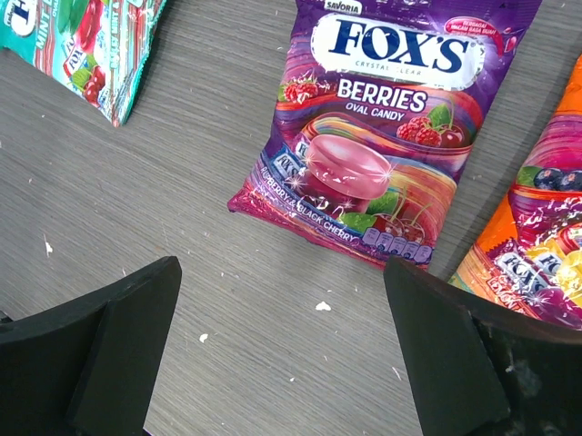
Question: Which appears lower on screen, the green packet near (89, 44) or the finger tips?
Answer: The finger tips

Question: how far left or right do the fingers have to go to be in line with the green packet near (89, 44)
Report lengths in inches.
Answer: Left 6.1 in

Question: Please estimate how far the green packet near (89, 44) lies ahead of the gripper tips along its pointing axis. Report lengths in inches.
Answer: 8.2 in

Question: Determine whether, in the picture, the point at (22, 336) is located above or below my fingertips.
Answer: Below

